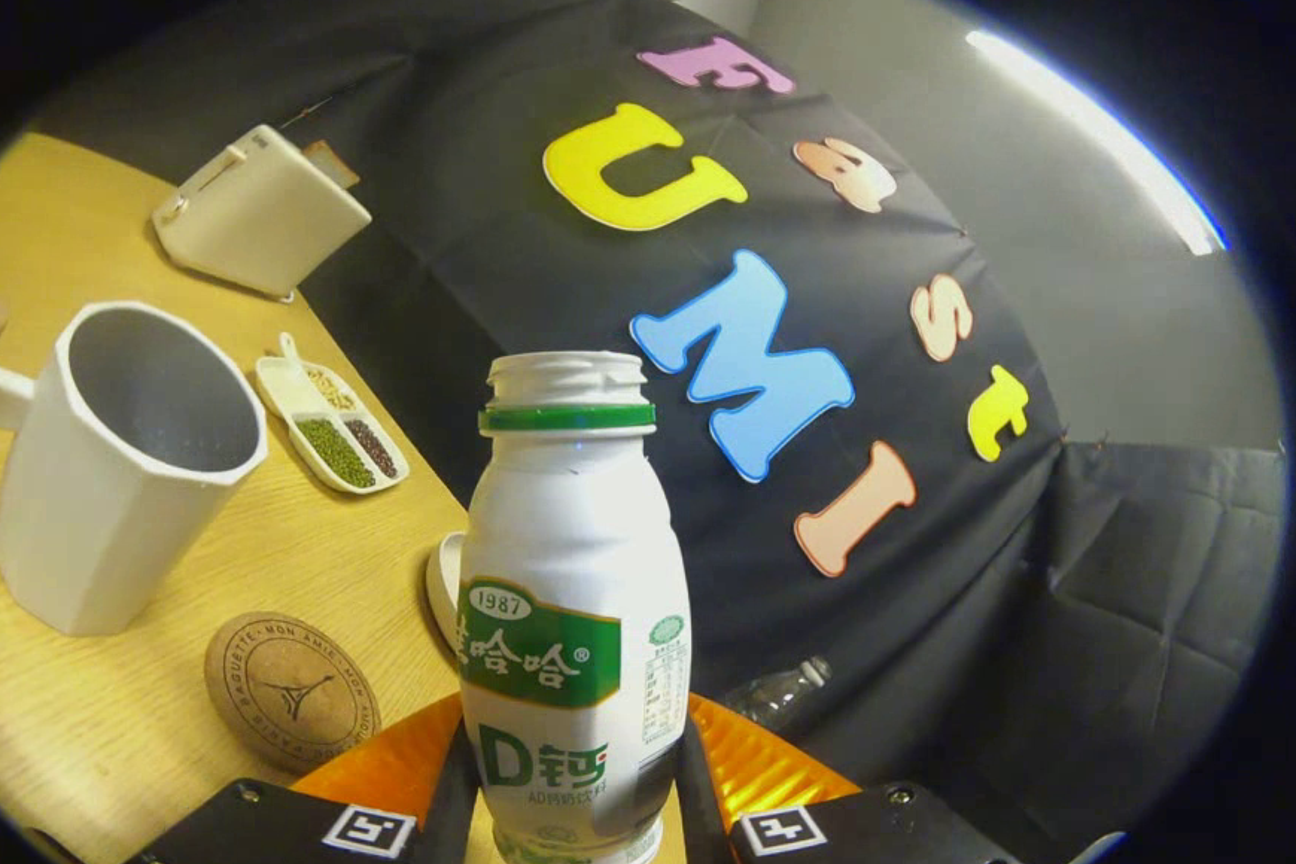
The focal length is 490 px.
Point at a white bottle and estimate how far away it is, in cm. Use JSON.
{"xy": [571, 607], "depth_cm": 9.1}
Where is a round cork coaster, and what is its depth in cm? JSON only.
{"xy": [292, 693], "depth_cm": 17.6}
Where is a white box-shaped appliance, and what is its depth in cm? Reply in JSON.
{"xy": [259, 212], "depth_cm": 30.3}
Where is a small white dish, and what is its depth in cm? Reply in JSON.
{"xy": [332, 428], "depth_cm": 39.5}
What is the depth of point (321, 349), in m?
0.552
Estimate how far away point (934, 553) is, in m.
0.866
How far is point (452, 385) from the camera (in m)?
0.764
